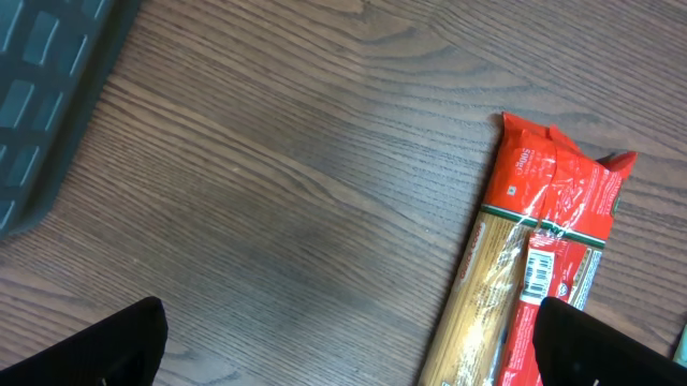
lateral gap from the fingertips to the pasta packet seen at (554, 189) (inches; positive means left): -5
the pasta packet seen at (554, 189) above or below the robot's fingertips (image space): above
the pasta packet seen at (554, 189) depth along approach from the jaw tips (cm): 12
